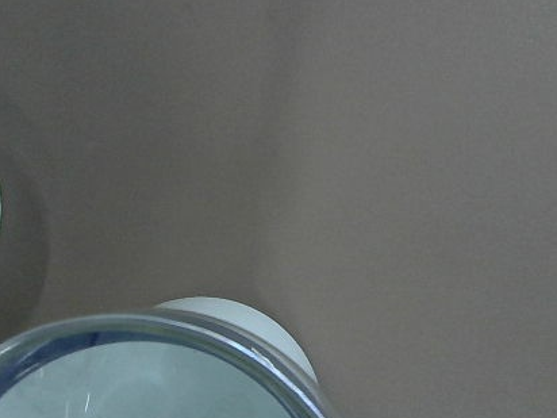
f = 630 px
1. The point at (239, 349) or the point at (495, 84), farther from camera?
the point at (495, 84)
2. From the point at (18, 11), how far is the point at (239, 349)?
17.7 centimetres
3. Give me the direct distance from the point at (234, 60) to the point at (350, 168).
6.6 centimetres
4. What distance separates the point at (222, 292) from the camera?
25.9 centimetres
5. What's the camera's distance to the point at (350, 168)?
25.9 centimetres
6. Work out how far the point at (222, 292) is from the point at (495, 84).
14.3 centimetres
